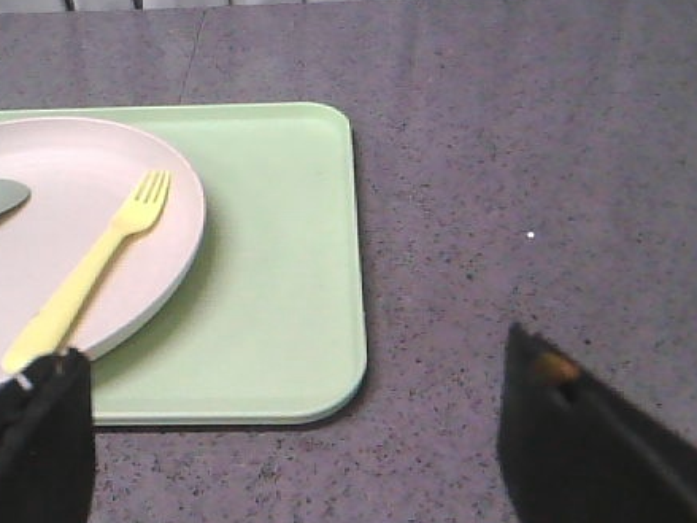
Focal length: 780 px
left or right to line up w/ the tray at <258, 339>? left
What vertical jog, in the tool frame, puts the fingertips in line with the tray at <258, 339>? down: 136 millimeters
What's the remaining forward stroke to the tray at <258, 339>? roughly 242 millimeters
